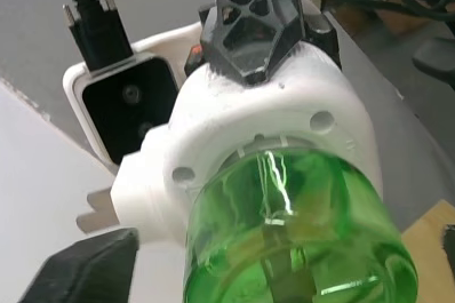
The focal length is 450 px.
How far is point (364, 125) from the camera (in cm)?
11.6
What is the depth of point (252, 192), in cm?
9.7
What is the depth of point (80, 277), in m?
0.073
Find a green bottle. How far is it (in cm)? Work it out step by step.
Pixel: (302, 278)
Edge pixels: (186, 263), (412, 263)
Apparent size = 412 - 186 = 226 px
Physical size ~ 4.6 cm
Distance from the camera = focal length * physical size / apparent size = 450 * 4.6 / 226 = 9.2 cm
